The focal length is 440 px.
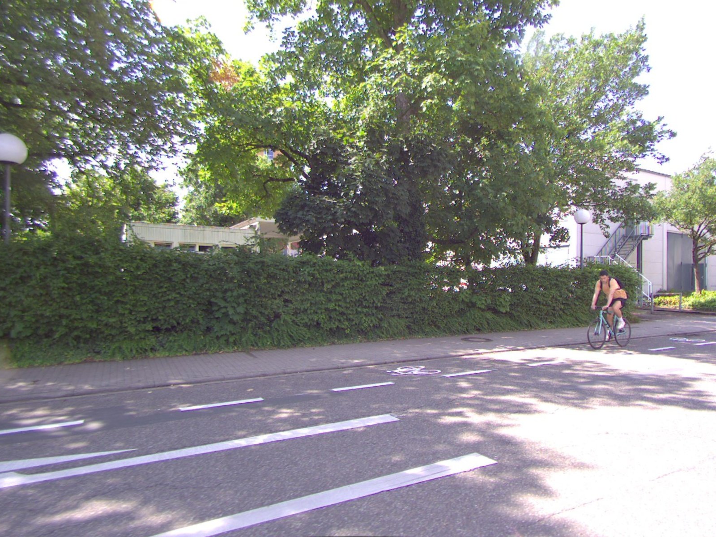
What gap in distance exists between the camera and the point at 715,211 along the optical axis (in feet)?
72.1

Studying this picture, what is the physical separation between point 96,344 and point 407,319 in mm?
7037

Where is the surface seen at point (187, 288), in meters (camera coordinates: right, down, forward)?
(-3.40, 0.38, 8.77)

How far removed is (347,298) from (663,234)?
30.6 metres

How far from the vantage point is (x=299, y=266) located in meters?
9.96

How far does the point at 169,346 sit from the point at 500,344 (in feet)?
23.0

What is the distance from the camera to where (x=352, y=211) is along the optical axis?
416 inches

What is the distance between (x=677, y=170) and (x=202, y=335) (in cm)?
2828

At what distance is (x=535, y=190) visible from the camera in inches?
496

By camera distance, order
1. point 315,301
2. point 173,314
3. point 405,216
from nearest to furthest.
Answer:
point 173,314 < point 315,301 < point 405,216

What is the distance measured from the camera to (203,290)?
8998 mm

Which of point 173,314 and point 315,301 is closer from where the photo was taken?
point 173,314

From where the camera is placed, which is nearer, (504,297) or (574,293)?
(504,297)

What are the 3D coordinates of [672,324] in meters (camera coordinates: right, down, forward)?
(10.16, 1.73, 14.22)

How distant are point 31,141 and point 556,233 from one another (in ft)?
59.0

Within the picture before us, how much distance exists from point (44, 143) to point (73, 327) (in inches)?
321

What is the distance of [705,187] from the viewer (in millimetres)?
22462

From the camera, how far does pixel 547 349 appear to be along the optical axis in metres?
9.38

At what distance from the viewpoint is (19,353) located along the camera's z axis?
7.50 m

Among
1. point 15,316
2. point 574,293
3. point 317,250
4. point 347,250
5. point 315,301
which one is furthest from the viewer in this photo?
point 574,293

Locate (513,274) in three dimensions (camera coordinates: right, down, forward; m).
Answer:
(4.71, 0.17, 13.33)

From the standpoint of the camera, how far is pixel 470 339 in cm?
1056

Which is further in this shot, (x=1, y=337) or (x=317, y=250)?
(x=317, y=250)
